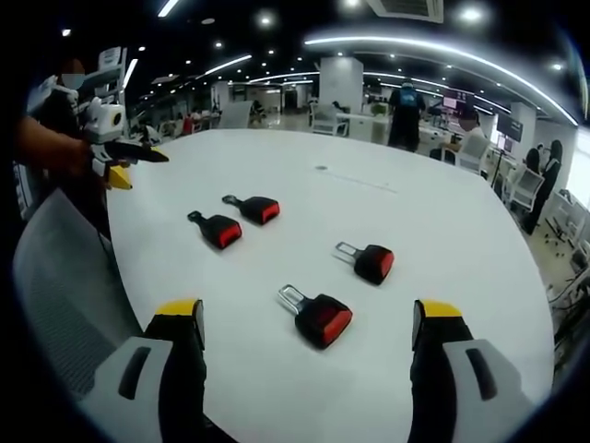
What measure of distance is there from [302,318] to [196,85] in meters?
6.715

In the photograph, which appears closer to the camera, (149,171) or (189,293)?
(189,293)

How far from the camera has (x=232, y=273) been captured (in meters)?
0.270

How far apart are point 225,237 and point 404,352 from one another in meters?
0.309

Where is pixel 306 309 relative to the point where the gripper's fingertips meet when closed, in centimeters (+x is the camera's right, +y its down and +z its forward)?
(0.2, 3.9, 7.2)

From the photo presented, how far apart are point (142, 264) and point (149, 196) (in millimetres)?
339

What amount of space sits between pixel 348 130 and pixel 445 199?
2.568 metres

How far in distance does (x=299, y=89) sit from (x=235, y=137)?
16.597 ft

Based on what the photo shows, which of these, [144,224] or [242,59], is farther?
[242,59]

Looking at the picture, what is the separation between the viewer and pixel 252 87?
205.02 inches

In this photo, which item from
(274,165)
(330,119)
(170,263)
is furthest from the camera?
(330,119)

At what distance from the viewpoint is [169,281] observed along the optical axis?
0.244 metres

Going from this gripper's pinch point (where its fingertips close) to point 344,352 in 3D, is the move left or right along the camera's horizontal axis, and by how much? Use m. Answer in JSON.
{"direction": "right", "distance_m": 0.044}

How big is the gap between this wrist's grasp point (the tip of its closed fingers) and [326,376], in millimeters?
106

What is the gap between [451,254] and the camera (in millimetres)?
296

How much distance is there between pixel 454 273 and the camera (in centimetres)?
25.4

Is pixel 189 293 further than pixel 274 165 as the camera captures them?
No

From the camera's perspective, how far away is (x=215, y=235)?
0.298m

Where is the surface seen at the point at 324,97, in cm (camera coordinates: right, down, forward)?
(65.2, -336.7, 466.5)

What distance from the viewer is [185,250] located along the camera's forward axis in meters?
0.305

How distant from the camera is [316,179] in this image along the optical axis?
567 mm

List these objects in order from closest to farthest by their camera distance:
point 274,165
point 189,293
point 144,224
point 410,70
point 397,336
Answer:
point 397,336 < point 189,293 < point 144,224 < point 274,165 < point 410,70

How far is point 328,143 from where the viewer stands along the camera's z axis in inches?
39.60

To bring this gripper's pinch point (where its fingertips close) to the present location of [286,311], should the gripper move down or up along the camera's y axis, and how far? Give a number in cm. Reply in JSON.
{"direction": "down", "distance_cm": 5.4}

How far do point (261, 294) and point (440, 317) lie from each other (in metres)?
0.218

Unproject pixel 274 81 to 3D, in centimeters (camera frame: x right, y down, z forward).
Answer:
(-83.3, -429.2, 500.3)

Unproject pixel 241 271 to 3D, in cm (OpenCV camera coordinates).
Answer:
(-8.8, 8.1, 27.5)
